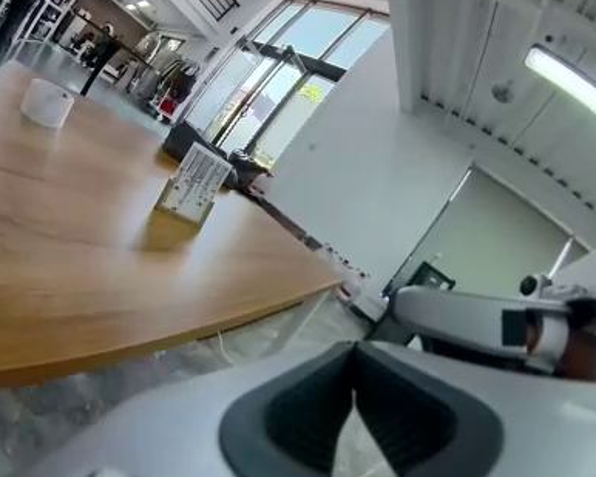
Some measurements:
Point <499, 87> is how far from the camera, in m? 1.200 meters
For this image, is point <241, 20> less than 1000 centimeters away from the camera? yep
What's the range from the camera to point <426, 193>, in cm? 257.9 centimeters
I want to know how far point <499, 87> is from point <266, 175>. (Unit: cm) 301.8 centimeters
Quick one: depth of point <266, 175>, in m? 3.416 meters
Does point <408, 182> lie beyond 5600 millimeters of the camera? nope
